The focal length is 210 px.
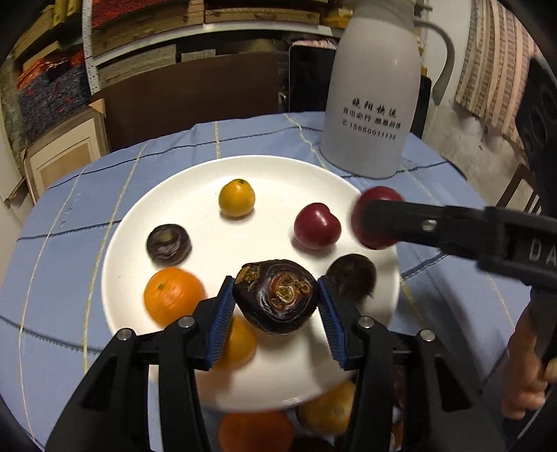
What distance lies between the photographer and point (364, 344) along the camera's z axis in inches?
2.52

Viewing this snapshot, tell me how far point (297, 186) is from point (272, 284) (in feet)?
0.54

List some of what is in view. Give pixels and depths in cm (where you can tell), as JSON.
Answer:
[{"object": "orange", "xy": [174, 296], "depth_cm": 12.0}, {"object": "white plate", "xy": [272, 167], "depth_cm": 25.2}, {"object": "yellow citrus", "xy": [237, 197], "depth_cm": 19.8}, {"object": "thermos", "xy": [376, 87], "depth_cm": 20.1}, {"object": "dark purple fruit", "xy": [277, 301], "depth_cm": 9.7}, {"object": "blue cloth", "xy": [70, 226]}]

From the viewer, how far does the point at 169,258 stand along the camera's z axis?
0.17 metres

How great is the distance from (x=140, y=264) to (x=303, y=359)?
0.16 metres

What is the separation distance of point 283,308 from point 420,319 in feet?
0.49

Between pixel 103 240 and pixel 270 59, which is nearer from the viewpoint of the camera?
pixel 103 240

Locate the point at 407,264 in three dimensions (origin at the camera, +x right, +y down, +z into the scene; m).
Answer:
(0.138, 0.037, 0.192)

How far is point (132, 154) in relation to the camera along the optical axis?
33.8cm

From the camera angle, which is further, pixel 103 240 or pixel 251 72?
pixel 251 72

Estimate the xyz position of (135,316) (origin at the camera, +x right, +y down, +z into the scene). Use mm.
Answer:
(-109, 68, 131)

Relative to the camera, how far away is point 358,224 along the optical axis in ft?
0.36

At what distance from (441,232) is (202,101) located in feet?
3.33

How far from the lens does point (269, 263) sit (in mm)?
110

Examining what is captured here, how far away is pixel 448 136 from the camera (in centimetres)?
97.8

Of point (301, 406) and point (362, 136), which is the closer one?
point (301, 406)

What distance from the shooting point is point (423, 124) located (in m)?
1.07

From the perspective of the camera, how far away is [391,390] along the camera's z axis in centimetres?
4.1
